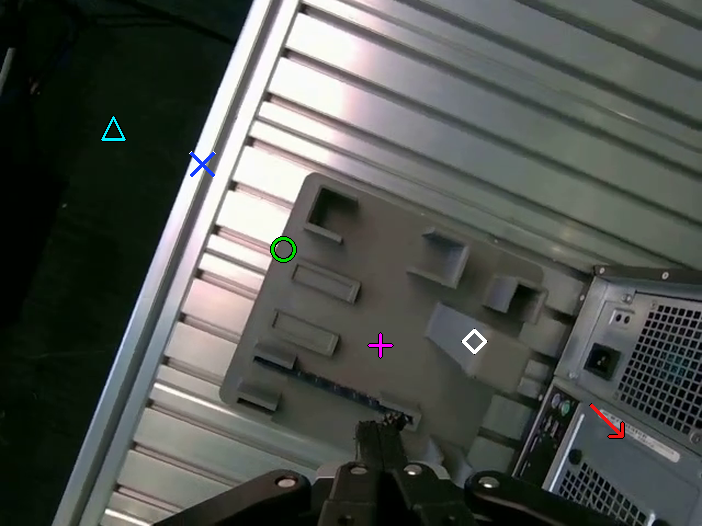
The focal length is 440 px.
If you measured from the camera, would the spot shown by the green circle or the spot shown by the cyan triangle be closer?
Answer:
the spot shown by the green circle
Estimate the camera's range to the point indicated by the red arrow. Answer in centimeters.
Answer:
27.1 cm
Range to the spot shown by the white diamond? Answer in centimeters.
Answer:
23.8 cm
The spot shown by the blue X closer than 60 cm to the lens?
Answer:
yes
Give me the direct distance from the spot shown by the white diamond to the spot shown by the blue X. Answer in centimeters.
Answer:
26.0 cm
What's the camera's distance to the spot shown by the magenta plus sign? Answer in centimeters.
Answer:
36.3 cm
